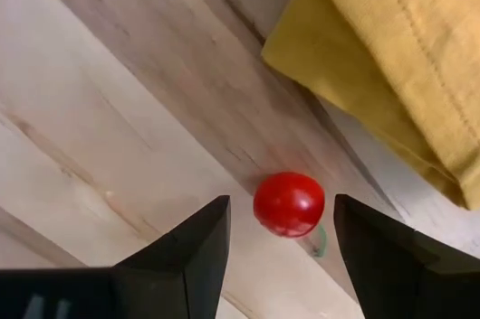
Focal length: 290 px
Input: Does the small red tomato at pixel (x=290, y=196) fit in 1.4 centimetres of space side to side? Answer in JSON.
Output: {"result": false}
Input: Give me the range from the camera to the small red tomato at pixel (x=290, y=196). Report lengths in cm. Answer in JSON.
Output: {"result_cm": 10.1}
